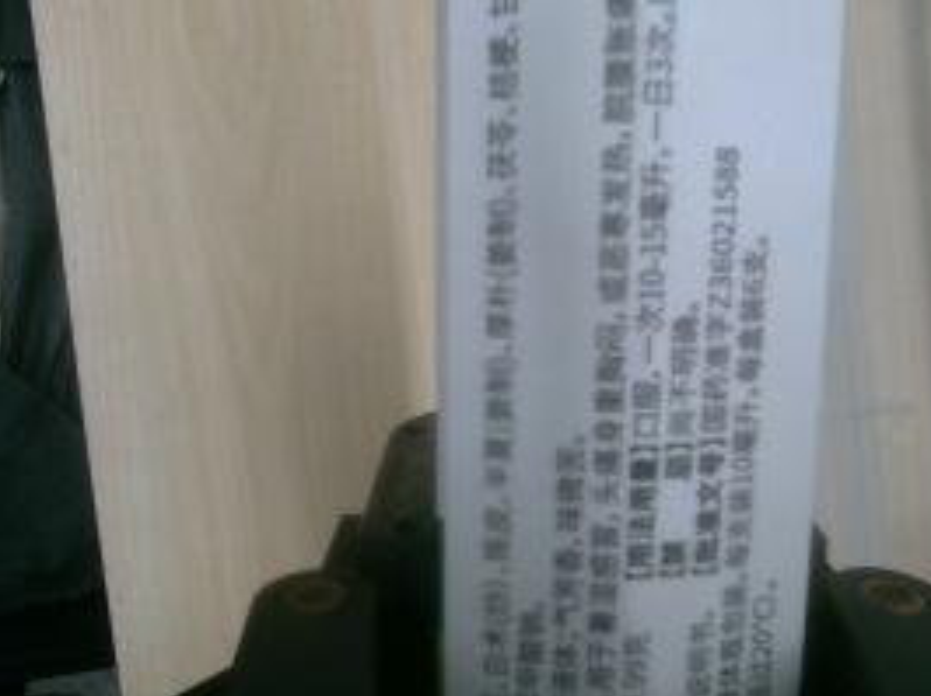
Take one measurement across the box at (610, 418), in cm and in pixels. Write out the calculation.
True size ≈ 3.2 cm
Endpoints: (438, 417), (816, 421)
Size in the image = √((816 - 438)² + (421 - 417)²) = 378 px
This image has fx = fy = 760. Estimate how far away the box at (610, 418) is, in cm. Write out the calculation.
Distance from the camera = focal length · true size / size in the image = 760 · 3.2 / 378 = 6.4 cm
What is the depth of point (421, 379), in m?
0.265
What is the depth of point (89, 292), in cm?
25.4
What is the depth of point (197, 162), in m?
0.254
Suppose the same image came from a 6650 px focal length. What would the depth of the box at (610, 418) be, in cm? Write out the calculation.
Distance from the camera = focal length · true size / size in the image = 6650 · 3.2 / 378 = 56.3 cm
